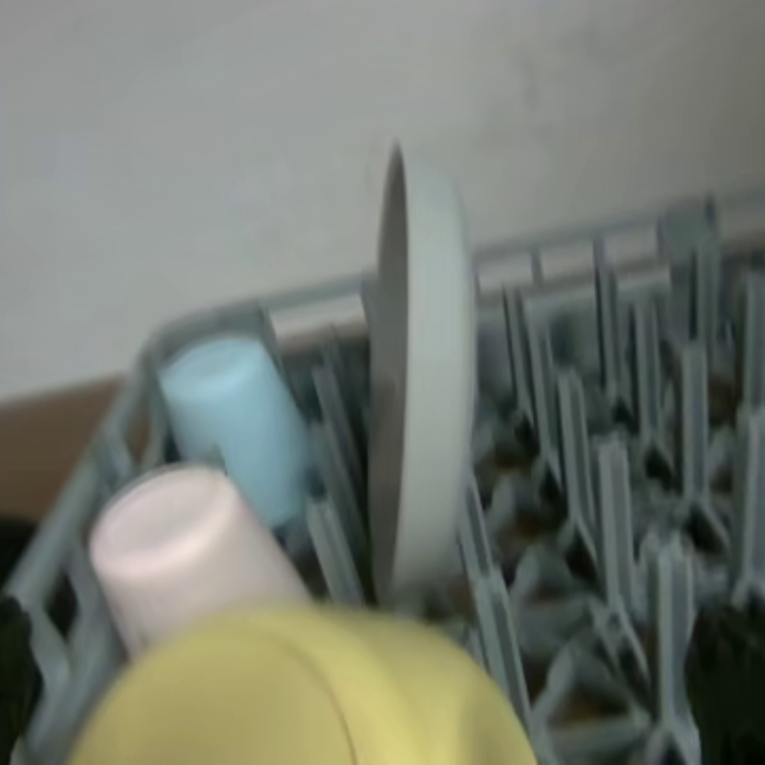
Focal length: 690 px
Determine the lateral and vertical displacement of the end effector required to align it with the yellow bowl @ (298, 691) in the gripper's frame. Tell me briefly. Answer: I'd say 1.2 centimeters left and 5.0 centimeters down.
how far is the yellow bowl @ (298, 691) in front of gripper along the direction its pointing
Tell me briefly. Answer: 3.3 centimeters along the approach axis.
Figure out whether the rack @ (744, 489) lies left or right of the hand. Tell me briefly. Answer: Easy: right.
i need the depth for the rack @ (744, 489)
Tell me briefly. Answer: It's about 26.0 centimeters away.
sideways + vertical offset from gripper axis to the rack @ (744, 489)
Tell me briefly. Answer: You'd move 14.7 centimeters right and 7.5 centimeters down.
